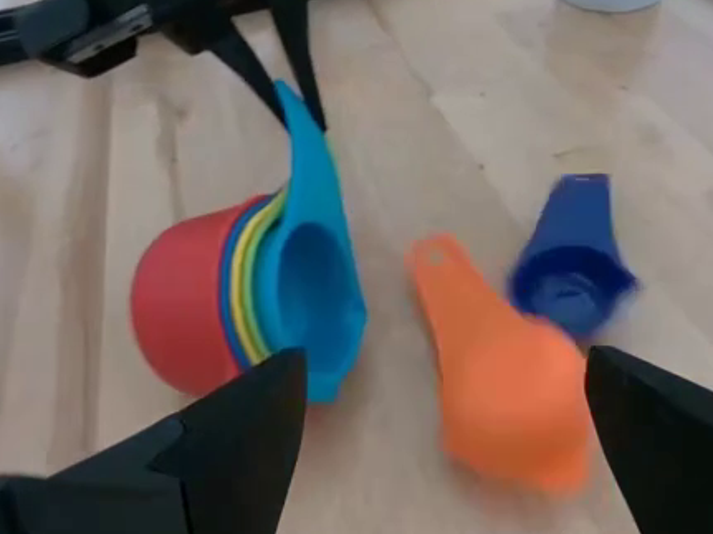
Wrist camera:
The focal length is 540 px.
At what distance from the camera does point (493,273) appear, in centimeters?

It's roughly 27.8 cm from the lens.

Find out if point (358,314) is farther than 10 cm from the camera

Yes

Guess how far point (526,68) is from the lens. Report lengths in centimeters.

Looks like 40.5 cm.

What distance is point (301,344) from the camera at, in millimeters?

Roughly 224 mm.

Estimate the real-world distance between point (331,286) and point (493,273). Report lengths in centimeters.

Close to 9.3 cm.

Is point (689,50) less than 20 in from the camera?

Yes

